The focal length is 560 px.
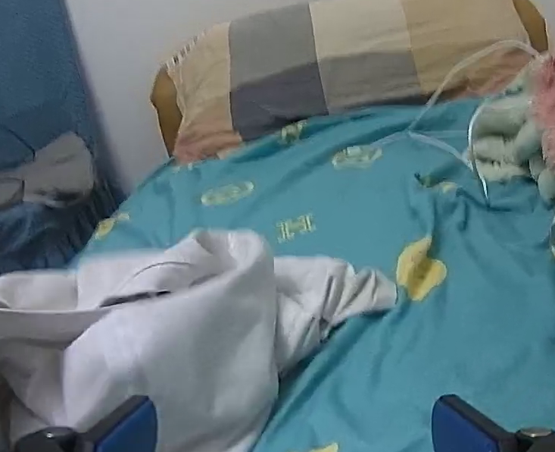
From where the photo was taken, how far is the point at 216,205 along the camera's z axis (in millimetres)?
780

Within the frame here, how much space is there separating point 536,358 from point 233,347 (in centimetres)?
18.7

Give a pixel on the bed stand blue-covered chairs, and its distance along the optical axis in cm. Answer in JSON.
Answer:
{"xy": [6, 105], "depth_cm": 136.4}

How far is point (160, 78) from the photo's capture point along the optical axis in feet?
4.089

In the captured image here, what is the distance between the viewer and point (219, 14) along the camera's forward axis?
4.171 ft

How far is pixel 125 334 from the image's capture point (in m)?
0.285

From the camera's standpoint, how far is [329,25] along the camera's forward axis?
3.541 feet

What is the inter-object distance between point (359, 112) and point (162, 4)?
2.019ft

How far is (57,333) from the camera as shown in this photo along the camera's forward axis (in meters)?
0.285

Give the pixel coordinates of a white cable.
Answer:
[434, 96]

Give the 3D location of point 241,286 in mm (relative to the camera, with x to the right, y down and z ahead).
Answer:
(-21, 34, 324)

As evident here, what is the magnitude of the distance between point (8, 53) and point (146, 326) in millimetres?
1328

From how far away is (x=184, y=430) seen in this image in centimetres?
28.2

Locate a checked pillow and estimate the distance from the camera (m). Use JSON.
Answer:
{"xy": [362, 44], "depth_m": 1.044}

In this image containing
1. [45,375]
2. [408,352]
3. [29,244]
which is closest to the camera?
[45,375]

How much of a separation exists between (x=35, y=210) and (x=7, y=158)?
1.469 feet

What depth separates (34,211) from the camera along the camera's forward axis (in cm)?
106.1

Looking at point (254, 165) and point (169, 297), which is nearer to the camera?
point (169, 297)

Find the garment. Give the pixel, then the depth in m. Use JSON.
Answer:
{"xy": [150, 347], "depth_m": 0.281}

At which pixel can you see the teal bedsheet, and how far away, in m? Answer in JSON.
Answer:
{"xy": [438, 332], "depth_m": 0.365}

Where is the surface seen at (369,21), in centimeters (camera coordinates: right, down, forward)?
(17.8, -40.9, 106.3)

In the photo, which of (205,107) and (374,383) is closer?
(374,383)
